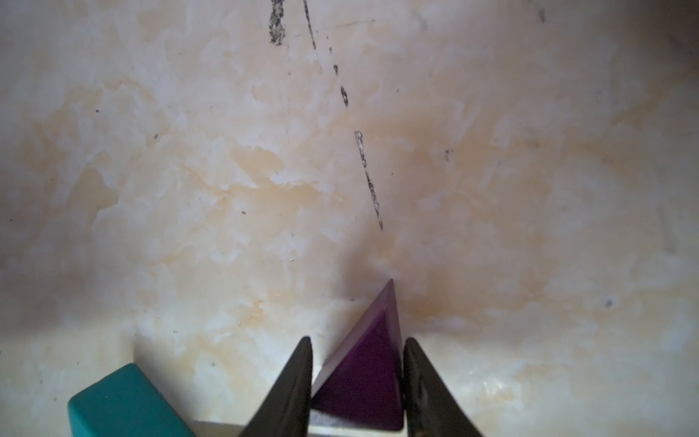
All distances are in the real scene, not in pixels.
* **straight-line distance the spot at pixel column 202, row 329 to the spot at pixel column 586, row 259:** 0.182 meters
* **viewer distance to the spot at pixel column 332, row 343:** 0.118 meters
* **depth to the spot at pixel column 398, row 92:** 0.105 meters
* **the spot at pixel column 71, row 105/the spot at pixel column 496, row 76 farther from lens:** the spot at pixel column 71, row 105
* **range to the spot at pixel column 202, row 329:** 0.135 meters
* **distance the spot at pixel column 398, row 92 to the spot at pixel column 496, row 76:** 0.038 meters
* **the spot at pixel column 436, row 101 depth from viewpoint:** 0.102 meters
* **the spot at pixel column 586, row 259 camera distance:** 0.093 meters
